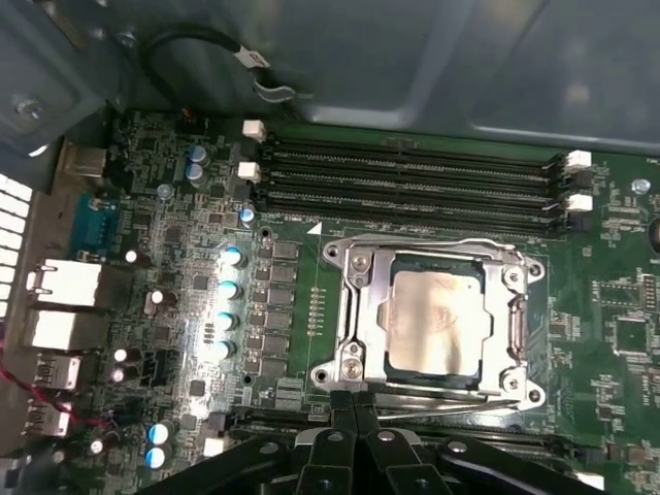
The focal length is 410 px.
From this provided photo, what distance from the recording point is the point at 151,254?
18.8 centimetres

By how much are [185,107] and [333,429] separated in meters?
0.150

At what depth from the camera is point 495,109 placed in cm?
17.8

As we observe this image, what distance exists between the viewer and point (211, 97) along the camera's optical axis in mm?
187

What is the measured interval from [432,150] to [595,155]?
0.267 feet

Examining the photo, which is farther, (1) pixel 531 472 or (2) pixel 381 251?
(2) pixel 381 251

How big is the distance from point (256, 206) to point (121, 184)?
63 millimetres

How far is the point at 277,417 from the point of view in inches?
6.85

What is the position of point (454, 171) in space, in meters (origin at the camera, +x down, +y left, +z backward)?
(-0.039, -0.061, -0.196)

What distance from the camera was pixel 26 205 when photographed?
0.151 m

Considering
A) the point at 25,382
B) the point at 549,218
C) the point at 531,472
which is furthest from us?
the point at 549,218

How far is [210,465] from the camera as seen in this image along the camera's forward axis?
0.096m

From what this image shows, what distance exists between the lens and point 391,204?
0.192 metres

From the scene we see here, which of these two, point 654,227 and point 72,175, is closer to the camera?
point 72,175

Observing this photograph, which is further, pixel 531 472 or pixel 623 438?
pixel 623 438

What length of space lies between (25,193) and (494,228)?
0.195 metres

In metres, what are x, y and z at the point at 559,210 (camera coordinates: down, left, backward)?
(-0.019, -0.105, -0.184)

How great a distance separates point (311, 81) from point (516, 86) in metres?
0.083

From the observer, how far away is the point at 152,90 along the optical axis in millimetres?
181

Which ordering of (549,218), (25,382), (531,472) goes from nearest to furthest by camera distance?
(531,472)
(25,382)
(549,218)

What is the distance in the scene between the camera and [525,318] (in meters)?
0.180

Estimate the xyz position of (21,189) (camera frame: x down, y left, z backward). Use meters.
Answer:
(-0.023, 0.113, -0.149)

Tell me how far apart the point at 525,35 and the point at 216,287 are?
15.4 centimetres
